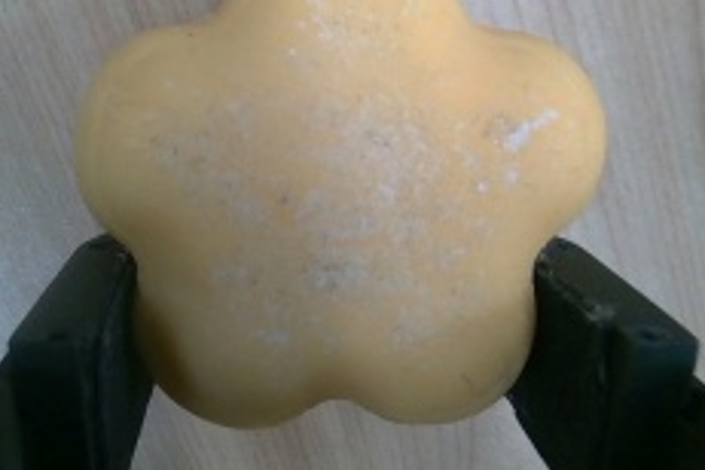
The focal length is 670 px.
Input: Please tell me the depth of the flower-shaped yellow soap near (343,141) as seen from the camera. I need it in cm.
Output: 6.7 cm
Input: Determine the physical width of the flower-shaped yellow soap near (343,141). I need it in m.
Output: 0.055 m
